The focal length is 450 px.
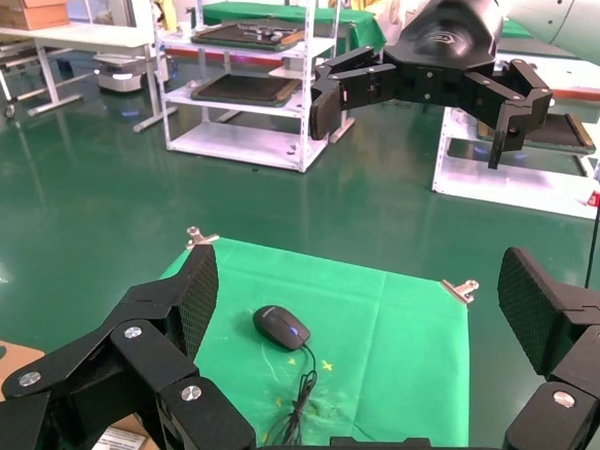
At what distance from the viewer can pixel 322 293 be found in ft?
2.71

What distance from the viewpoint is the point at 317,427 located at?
60.2 centimetres

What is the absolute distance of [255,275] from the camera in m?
0.87

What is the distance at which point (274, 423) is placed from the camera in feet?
2.00

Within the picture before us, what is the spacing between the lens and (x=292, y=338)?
71.1 centimetres

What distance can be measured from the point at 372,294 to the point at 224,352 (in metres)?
0.28

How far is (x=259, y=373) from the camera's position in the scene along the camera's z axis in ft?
2.24

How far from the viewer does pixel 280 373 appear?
68.1cm

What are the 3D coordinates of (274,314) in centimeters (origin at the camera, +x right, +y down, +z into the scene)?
(-4.0, 14.7, 73.2)

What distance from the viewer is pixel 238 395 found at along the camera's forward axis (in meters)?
0.65

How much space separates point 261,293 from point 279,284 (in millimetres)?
41

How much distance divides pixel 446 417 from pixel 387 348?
0.463 ft

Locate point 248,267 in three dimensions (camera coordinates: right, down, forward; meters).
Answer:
(-0.100, 0.084, 0.886)

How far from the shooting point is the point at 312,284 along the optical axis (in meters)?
0.85

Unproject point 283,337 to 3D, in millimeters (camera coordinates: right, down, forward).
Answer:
(-26, 180, 714)
